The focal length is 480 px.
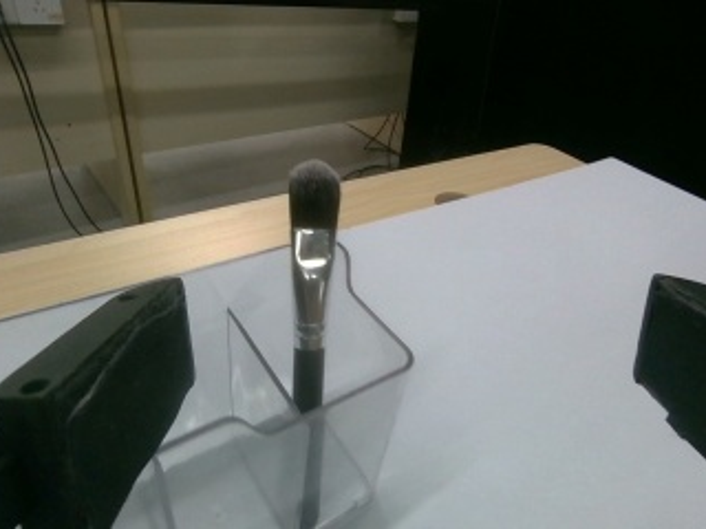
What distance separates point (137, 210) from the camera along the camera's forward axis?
4.706ft

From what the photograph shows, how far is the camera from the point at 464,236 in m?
0.394

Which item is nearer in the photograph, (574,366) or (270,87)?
(574,366)

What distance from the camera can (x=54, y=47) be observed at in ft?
3.565

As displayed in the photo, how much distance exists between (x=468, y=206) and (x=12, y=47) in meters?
1.098

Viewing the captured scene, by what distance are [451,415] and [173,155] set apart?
1.790 m

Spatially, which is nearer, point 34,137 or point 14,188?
point 34,137

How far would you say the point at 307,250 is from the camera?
6.97 inches

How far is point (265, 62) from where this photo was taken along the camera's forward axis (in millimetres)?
1435

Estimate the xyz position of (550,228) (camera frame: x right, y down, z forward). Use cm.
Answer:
(17.7, -3.3, 42.3)

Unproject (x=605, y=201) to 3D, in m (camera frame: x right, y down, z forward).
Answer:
(0.259, -0.064, 0.481)

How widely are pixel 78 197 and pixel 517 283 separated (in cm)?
152.6

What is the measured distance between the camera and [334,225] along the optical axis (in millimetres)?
180

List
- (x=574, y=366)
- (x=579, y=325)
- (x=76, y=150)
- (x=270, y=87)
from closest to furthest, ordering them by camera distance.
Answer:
(x=574, y=366), (x=579, y=325), (x=76, y=150), (x=270, y=87)

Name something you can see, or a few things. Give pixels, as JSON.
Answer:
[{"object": "clear plastic holder", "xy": [362, 373]}]

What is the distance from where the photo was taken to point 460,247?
379 millimetres

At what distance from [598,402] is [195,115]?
4.507 ft

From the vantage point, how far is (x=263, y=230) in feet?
1.331
